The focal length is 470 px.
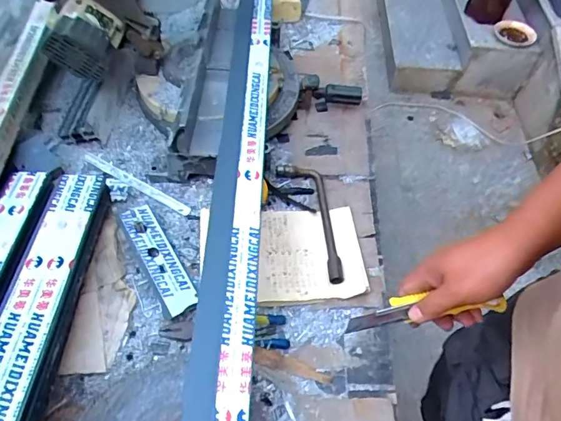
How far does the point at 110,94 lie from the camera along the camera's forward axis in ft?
3.119

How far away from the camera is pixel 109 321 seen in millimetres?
716

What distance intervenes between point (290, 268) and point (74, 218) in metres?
0.350

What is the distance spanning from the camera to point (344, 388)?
0.660 meters

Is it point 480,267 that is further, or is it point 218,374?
point 218,374

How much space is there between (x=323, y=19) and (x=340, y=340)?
0.898 metres

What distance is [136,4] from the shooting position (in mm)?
872

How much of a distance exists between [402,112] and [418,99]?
131mm

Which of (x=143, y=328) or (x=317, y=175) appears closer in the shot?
(x=143, y=328)

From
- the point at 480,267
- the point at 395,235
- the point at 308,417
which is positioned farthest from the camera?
the point at 395,235

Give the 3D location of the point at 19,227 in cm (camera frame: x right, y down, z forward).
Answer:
(-38.9, 2.6, 69.5)

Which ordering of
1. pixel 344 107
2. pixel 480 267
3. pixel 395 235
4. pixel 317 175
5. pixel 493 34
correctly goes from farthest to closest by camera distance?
pixel 493 34
pixel 395 235
pixel 344 107
pixel 317 175
pixel 480 267

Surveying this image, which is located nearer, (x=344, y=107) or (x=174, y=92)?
(x=174, y=92)

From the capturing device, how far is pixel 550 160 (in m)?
1.871

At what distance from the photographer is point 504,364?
60.0cm

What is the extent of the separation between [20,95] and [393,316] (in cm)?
77.5

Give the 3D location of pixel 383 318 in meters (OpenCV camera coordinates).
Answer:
(0.120, 0.126, 0.543)

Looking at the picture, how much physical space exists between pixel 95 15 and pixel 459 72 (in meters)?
1.815

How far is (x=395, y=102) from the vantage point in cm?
218.7

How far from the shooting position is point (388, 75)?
2279 mm

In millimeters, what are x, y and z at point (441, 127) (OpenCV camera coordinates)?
(724, -371, 2092)

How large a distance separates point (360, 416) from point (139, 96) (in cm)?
73.2

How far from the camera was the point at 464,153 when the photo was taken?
1.984m
